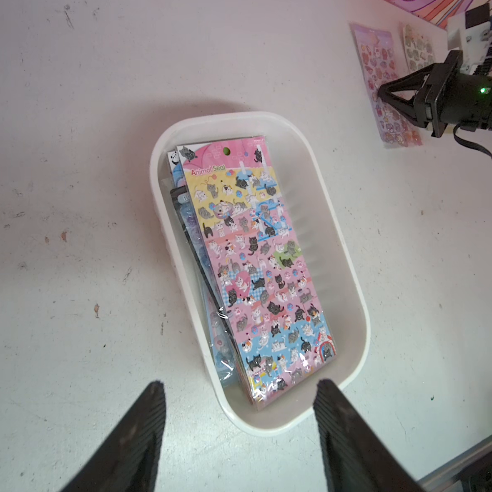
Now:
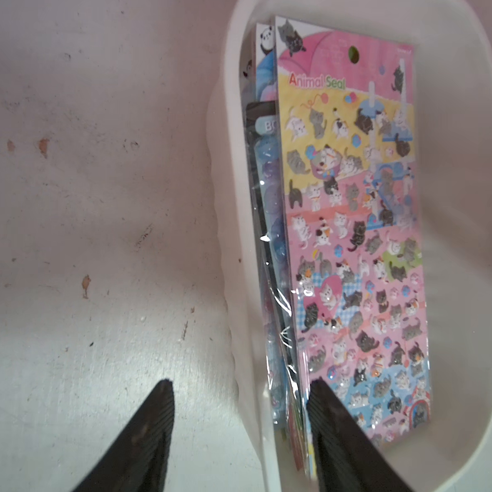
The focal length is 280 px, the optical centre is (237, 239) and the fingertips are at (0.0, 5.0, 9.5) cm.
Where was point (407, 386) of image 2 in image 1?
[312, 333]
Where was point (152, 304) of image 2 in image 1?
[139, 315]
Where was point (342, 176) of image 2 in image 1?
[235, 214]
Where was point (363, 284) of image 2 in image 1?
[264, 273]
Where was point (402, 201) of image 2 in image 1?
[279, 220]
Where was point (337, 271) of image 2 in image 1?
[244, 267]
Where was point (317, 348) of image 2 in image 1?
[240, 316]
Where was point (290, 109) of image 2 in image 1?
[195, 187]
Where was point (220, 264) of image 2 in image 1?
[178, 283]
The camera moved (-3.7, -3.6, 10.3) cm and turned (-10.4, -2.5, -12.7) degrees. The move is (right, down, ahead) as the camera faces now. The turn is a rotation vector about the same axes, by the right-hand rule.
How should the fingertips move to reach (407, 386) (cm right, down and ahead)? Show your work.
Same point in image 1: (312, 333)
Lens distortion: small
Without the rotation = (312, 333) rotated by (10.4, 2.5, 12.7) degrees = (305, 295)
Disparity in x = 305 - 407 = -102 px
Pixels from centre = 305 - 237 = 68 px
Depth = (focal length · move right - pixels from centre · move ahead) / disparity = (280 · (-3.7) - 68 · 10.3) / (-102) = (-1036 - 700.4) / (-102) = -1736.4 / (-102) = 17.0 cm
Right of the camera ≈ 10.3 cm
Down from the camera ≈ 8.4 cm
Offset = (right, down, depth) - fingertips = (10.3, 8.4, 17.0) - (0.0, 5.0, 9.5) = (10.3, 3.4, 7.5) cm
If I closed now, would that point be between the fingertips? no
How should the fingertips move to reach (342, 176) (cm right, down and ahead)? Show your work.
Same point in image 1: (235, 214)
Lens distortion: small
Without the rotation = (235, 214) rotated by (10.4, 2.5, 12.7) degrees = (259, 163)
Disparity in x = 259 - 342 = -83 px
Pixels from centre = 259 - 237 = 22 px
Depth = (focal length · move right - pixels from centre · move ahead) / disparity = (280 · (-3.7) - 22 · 10.3) / (-83) = (-1036 - 226.6) / (-83) = -1262.6 / (-83) = 15.2 cm
Right of the camera = (x - centre x) · depth / focal length = (342 - 237) · 15.2 / 280 = 5.7 cm
Down from the camera = (y - centre y) · depth / focal length = (176 - 239) · 15.2 / 280 = -3.4 cm
Offset = (right, down, depth) - fingertips = (5.7, -3.4, 15.2) - (0.0, 5.0, 9.5) = (5.7, -8.4, 5.7) cm
If I closed now, would that point be between the fingertips? no
